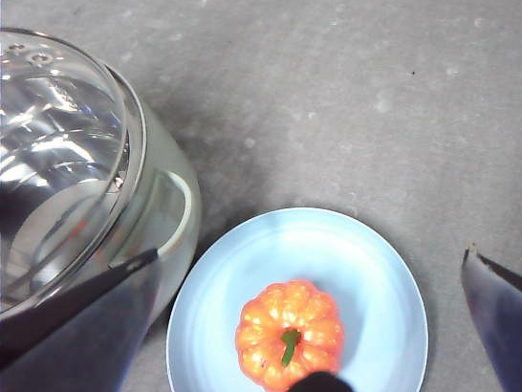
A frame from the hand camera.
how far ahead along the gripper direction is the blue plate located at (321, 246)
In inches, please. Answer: Roughly 8.5 inches.
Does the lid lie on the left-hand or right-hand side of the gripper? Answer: Left.
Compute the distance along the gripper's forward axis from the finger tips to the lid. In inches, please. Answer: Roughly 10.7 inches.
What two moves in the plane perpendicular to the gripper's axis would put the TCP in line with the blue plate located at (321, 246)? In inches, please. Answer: Right 0.3 inches, then down 4.8 inches.
